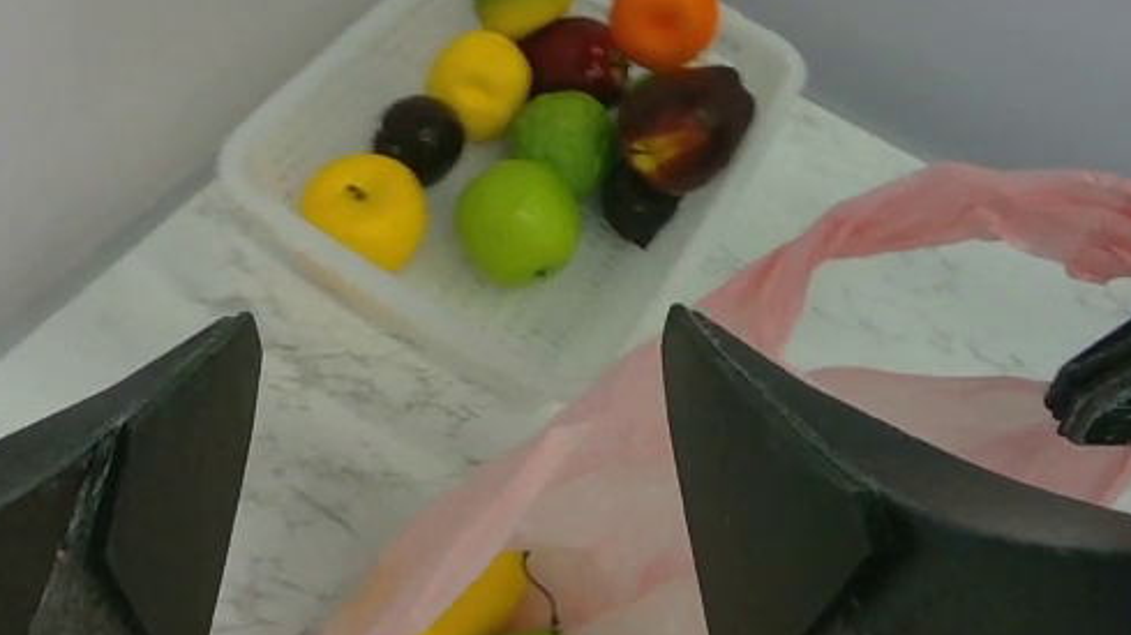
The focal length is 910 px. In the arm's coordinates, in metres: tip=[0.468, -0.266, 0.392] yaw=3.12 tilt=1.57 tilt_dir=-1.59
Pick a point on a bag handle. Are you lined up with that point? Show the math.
Bag handle: at (1102, 225)
Going straight down, the gripper lands at: (412, 608)
Error right in the picture ≈ 0.132 m
Error up in the picture ≈ 0.034 m
Picture right, in the arm's axes = (cos(yaw), sin(yaw)) = (cos(3.12), sin(3.12)) = (-1.000, 0.022)
Picture up, in the arm's axes = (-sin(yaw), cos(yaw)) = (-0.022, -1.000)
Move = error right × picture right + error up × picture up = 0.132 × (-1.000, 0.022) + 0.034 × (-0.022, -1.000) = (-0.133, -0.031) m
Goal = tip + move = (0.468, -0.266) + (-0.133, -0.031) = (0.335, -0.297) m
Distance to move = √((-0.133)² + (-0.031)²) = 0.137 m
Lined up (within 0.02 m)? 0.137 ≥ 0.02, so no
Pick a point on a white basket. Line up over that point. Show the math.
White basket: at (444, 317)
Going straight down, the gripper lands at: (412, 608)
Error right in the picture ≈ 0.015 m
Error up in the picture ≈ 0.178 m
Picture right, in the arm's axes = (cos(yaw), sin(yaw)) = (cos(3.12), sin(3.12)) = (-1.000, 0.022)
Picture up, in the arm's axes = (-sin(yaw), cos(yaw)) = (-0.022, -1.000)
Move = error right × picture right + error up × picture up = 0.015 × (-1.000, 0.022) + 0.178 × (-0.022, -1.000) = (-0.019, -0.178) m
Goal = tip + move = (0.468, -0.266) + (-0.019, -0.178) = (0.449, -0.444) m
Distance to move = √((-0.019)² + (-0.178)²) = 0.179 m
Lined up before moving (within 0.02 m)? 0.179 ≥ 0.02, so no
